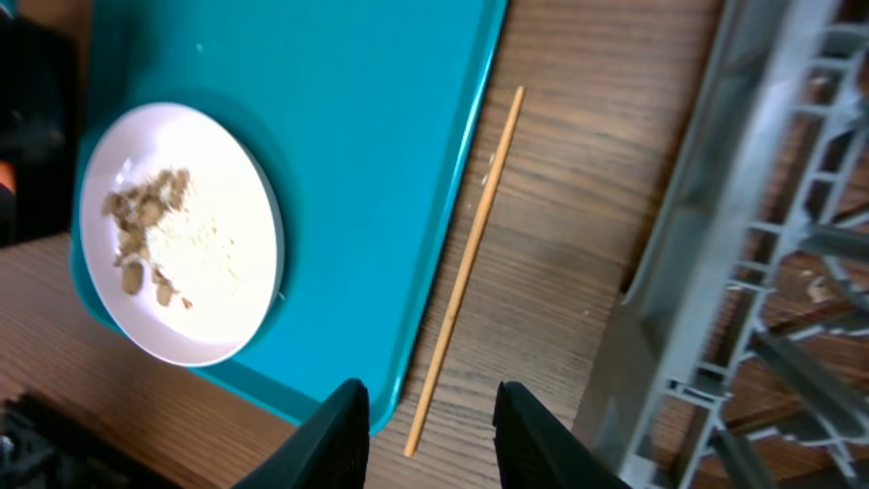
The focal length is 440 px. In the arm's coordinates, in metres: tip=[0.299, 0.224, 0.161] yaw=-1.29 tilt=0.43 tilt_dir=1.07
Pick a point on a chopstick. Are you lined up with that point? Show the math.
Chopstick: pixel (465, 265)
Where the gripper would land: (524, 268)
Error right in the picture ≈ -0.034 m
Error up in the picture ≈ 0.000 m
Picture right, in the arm's axes = (cos(yaw), sin(yaw)) = (cos(-1.29), sin(-1.29)) = (0.277, -0.961)
Picture up, in the arm's axes = (-sin(yaw), cos(yaw)) = (0.961, 0.277)
Move = error right × picture right + error up × picture up = -0.034 × (0.277, -0.961) + 0.000 × (0.961, 0.277) = (-0.009, 0.033) m
Target = tip + move = (0.299, 0.224) + (-0.009, 0.033) = (0.290, 0.257) m
Length of the move = √((-0.009)² + 0.033²) = 0.034 m
Lined up (within 0.02 m)? 0.034 ≥ 0.02, so no
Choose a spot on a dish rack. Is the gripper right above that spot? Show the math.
Dish rack: pixel (761, 273)
Where the gripper would land: (524, 268)
Error right in the picture ≈ 0.109 m
Error up in the picture ≈ 0.008 m
Picture right, in the arm's axes = (cos(yaw), sin(yaw)) = (cos(-1.29), sin(-1.29)) = (0.277, -0.961)
Picture up, in the arm's axes = (-sin(yaw), cos(yaw)) = (0.961, 0.277)
Move = error right × picture right + error up × picture up = 0.109 × (0.277, -0.961) + 0.008 × (0.961, 0.277) = (0.038, -0.103) m
Target = tip + move = (0.299, 0.224) + (0.038, -0.103) = (0.337, 0.121) m
Length of the move = √(0.038² + (-0.103)²) = 0.110 m
Lined up (within 0.02 m)? 0.110 ≥ 0.02, so no
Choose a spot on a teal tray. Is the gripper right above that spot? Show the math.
Teal tray: pixel (368, 136)
Where the gripper would land: (524, 268)
Error right in the picture ≈ -0.096 m
Error up in the picture ≈ 0.078 m
Picture right, in the arm's axes = (cos(yaw), sin(yaw)) = (cos(-1.29), sin(-1.29)) = (0.277, -0.961)
Picture up, in the arm's axes = (-sin(yaw), cos(yaw)) = (0.961, 0.277)
Move = error right × picture right + error up × picture up = -0.096 × (0.277, -0.961) + 0.078 × (0.961, 0.277) = (0.048, 0.114) m
Target = tip + move = (0.299, 0.224) + (0.048, 0.114) = (0.347, 0.338) m
Length of the move = √(0.048² + 0.114²) = 0.124 m
Lined up (within 0.02 m)? 0.124 ≥ 0.02, so no
